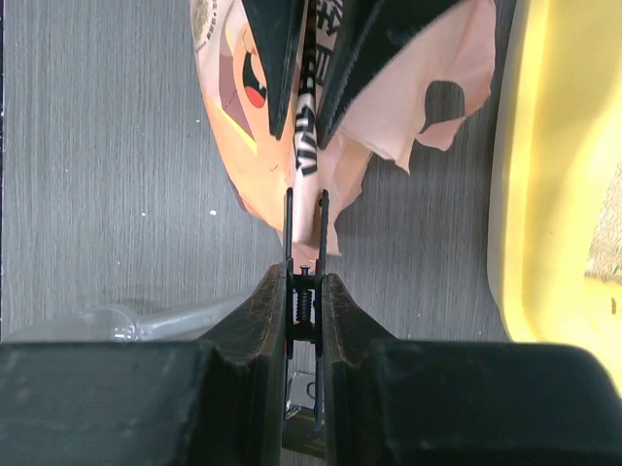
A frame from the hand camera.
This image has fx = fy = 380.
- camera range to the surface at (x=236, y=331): 8.5 cm.
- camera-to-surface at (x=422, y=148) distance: 33.0 cm.
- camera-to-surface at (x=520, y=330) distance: 25.3 cm.
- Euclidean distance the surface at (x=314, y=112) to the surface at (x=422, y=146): 19.8 cm.
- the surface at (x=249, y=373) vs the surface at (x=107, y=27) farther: The surface at (x=107, y=27).
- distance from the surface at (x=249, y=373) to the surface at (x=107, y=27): 37.7 cm.
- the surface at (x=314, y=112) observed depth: 15.8 cm.
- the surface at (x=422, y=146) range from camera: 33.0 cm.
